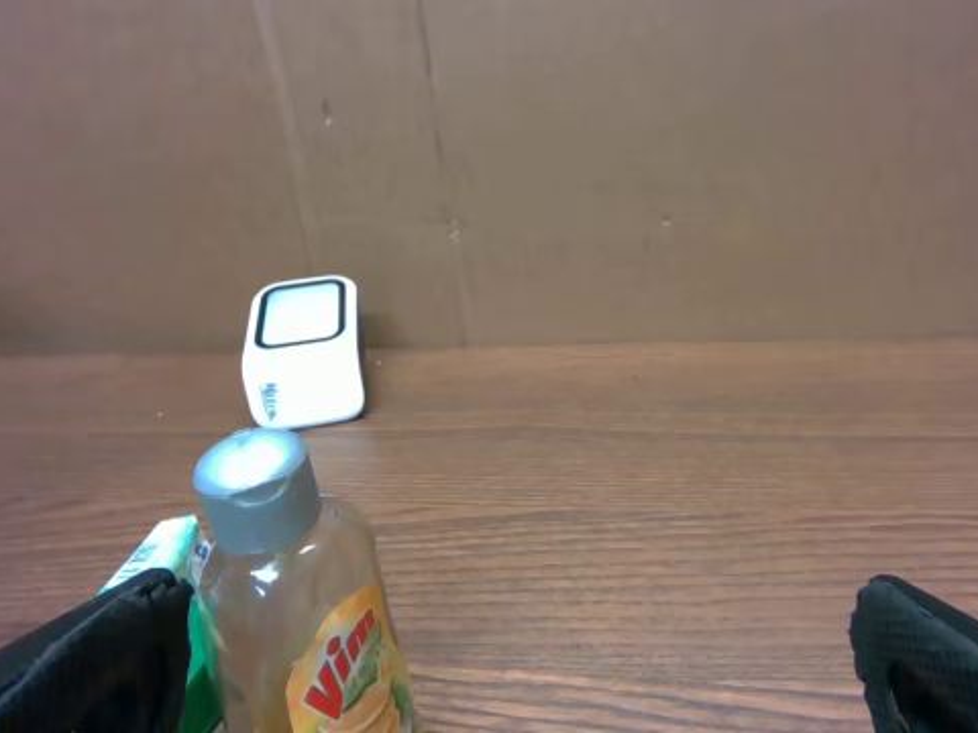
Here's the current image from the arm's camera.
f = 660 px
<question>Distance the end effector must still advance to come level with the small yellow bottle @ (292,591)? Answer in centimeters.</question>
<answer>7.1 cm</answer>
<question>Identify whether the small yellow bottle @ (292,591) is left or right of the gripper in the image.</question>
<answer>left</answer>
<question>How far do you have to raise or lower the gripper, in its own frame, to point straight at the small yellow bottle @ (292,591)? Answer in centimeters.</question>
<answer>6.6 cm down</answer>
